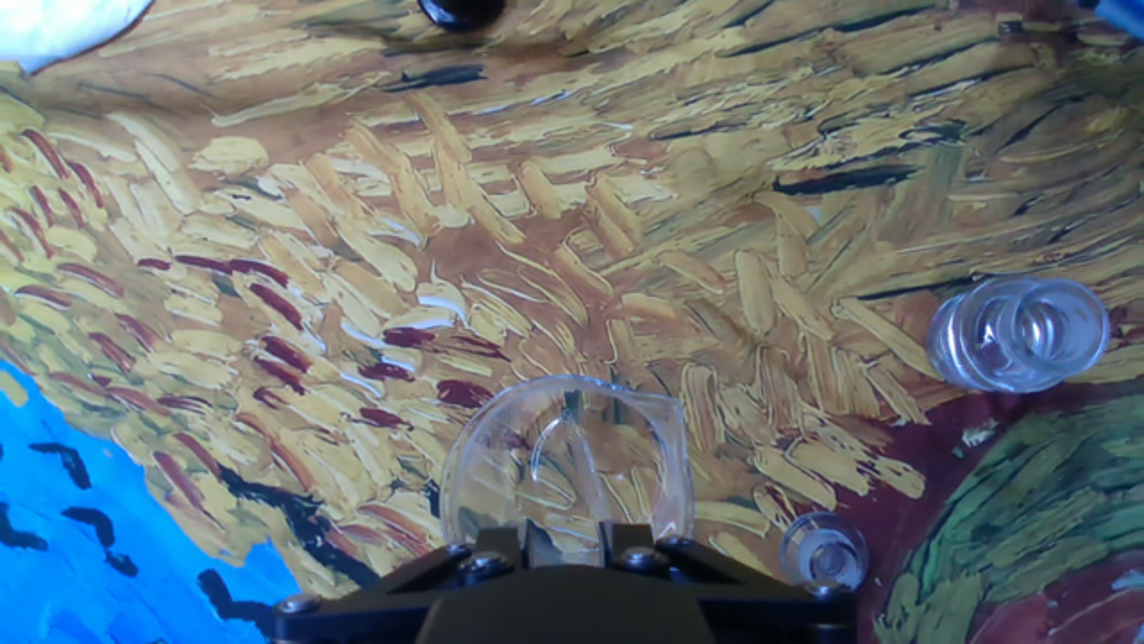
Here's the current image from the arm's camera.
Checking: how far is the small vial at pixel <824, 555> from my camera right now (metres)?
0.358 metres
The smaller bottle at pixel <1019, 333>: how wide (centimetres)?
4.5 centimetres
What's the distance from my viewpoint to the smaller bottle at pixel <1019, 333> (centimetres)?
29.8 centimetres
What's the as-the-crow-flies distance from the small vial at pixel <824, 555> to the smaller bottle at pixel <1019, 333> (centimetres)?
12.8 centimetres
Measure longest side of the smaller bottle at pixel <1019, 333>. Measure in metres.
0.074 metres
